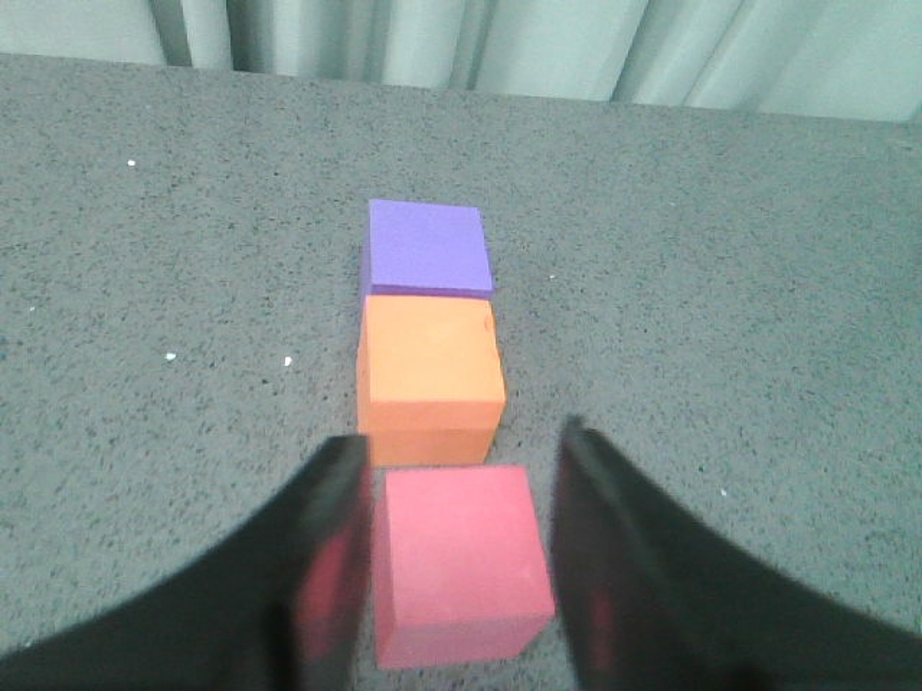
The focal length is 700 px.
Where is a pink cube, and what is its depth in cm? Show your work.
Pixel: (458, 567)
Edge pixels: (457, 468), (466, 661)
Span in pixels = sqrt((466 - 457)^2 + (661 - 468)^2) = 193 px
Physical span: about 7.5 cm
Depth = focal length * physical span / span in pixels = 700 * 7.5 / 193 = 27.2 cm
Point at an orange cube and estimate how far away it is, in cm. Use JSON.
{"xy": [427, 367], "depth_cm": 31.0}
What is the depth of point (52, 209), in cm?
40.3
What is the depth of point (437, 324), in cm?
32.7
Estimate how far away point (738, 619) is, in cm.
6.7
